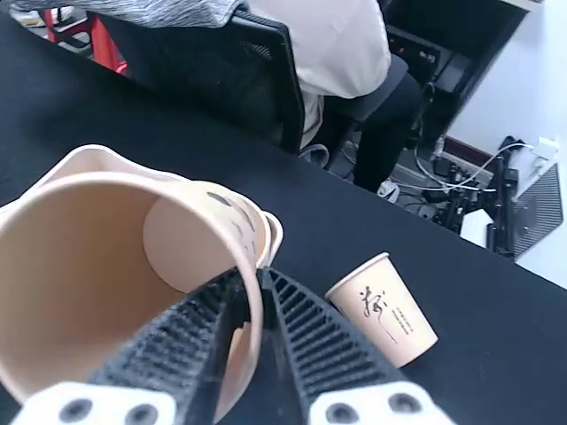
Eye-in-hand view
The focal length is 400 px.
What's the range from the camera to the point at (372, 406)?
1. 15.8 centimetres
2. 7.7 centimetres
2
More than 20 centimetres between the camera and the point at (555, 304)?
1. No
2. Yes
2
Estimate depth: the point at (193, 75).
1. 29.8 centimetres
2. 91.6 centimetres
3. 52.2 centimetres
3
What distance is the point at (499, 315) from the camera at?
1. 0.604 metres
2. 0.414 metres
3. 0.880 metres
2
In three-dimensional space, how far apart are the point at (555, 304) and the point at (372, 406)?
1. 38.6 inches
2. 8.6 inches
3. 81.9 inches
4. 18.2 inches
4
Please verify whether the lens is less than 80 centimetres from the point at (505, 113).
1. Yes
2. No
2
